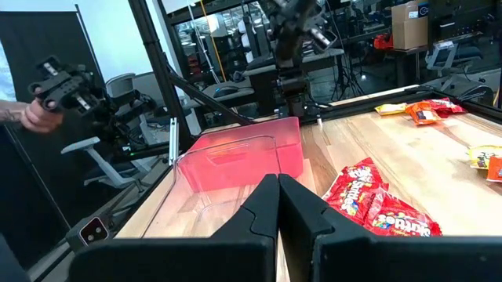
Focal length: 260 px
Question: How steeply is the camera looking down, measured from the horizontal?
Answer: Roughly 20°.

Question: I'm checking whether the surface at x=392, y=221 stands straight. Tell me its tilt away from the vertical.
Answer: Roughly 80°.

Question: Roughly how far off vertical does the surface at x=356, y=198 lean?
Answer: Roughly 82°.

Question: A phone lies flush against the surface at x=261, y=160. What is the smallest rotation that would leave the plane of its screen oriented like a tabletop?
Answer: Roughly 82°.

